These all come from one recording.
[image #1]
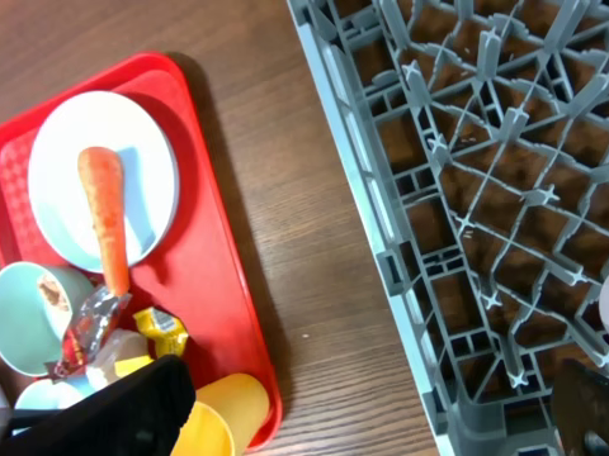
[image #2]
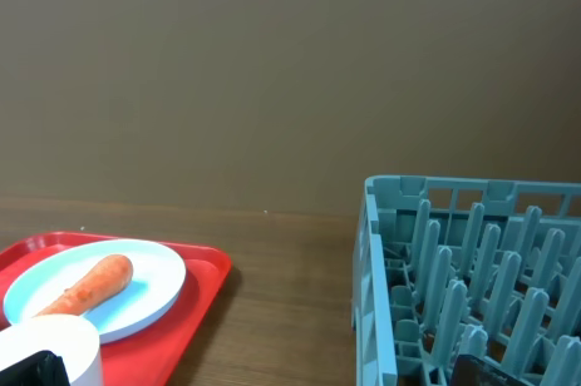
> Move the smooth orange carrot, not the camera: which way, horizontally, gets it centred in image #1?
right
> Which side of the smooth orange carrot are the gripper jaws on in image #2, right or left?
right
